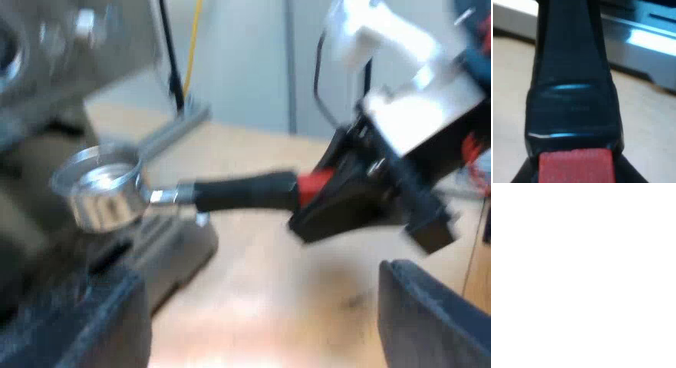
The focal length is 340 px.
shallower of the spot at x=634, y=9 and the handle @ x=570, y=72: the handle @ x=570, y=72
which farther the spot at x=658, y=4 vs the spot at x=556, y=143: the spot at x=658, y=4
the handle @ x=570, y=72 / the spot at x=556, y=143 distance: 2.3 centimeters
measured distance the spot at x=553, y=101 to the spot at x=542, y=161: 1.7 centimeters
